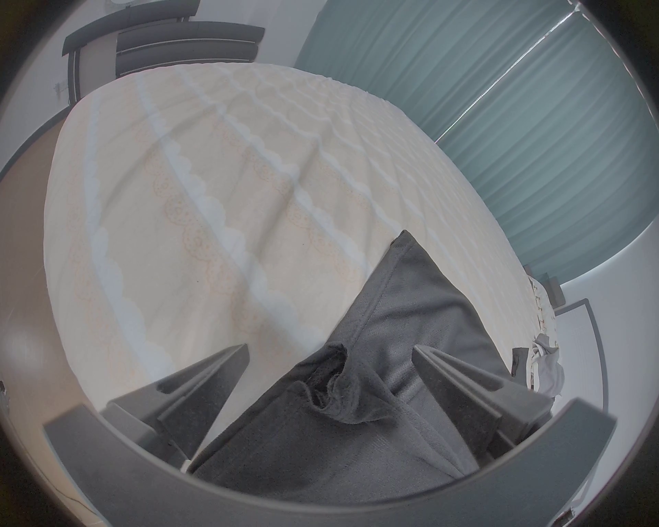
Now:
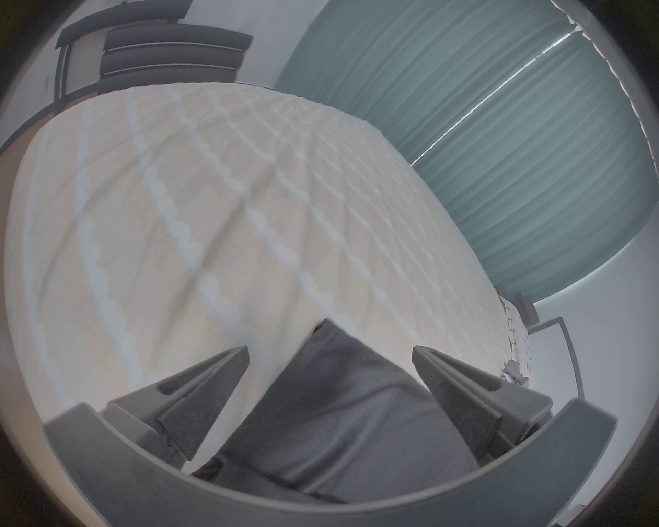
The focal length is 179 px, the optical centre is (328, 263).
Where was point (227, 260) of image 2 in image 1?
[313, 184]
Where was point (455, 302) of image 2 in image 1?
[490, 263]
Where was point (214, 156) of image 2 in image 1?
[278, 115]
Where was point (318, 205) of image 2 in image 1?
[371, 159]
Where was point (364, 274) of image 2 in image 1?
[417, 216]
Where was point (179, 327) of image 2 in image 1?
[278, 227]
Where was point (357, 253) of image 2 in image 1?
[408, 199]
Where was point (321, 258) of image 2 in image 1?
[383, 196]
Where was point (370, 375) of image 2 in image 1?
[437, 293]
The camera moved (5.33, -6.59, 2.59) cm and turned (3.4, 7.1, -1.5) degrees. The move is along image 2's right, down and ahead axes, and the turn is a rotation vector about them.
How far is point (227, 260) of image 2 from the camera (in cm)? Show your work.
Same point in image 1: (313, 184)
Lens distortion: too large to triangulate
Depth ≈ 14.3 cm
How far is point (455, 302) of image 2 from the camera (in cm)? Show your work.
Same point in image 1: (490, 263)
Lens distortion: too large to triangulate
Depth ≈ 39.0 cm
